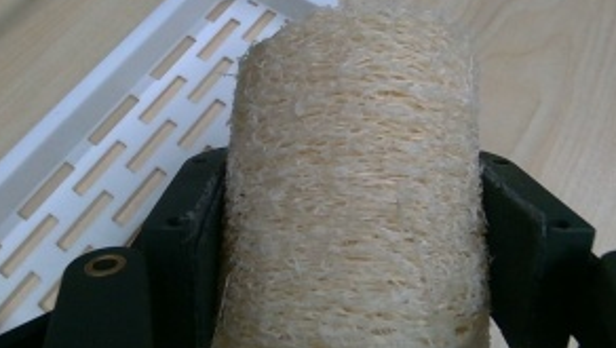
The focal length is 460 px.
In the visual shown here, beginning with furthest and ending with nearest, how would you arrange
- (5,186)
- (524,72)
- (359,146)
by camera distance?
1. (524,72)
2. (5,186)
3. (359,146)

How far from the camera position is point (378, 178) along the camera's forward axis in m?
0.060

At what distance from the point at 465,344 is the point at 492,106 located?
120 mm

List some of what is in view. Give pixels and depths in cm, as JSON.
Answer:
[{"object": "white slotted plastic tray", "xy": [68, 186], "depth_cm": 15.0}]

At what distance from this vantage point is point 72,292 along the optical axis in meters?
0.060

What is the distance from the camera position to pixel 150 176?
152 mm

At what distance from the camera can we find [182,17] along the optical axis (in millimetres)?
167

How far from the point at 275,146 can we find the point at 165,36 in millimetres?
119

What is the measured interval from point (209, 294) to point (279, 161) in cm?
2.5

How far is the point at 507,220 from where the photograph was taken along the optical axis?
0.249 ft

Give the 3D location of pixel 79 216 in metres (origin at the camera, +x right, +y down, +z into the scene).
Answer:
(-0.074, 0.014, 0.147)

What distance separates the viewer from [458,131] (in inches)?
2.63

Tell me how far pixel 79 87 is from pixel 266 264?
11.9 centimetres

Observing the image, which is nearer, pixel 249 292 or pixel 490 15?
pixel 249 292

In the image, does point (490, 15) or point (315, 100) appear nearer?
point (315, 100)

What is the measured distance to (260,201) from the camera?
0.210 feet

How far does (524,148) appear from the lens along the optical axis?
15.7cm

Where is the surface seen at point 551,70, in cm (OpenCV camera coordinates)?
(9.1, -3.9, 16.9)
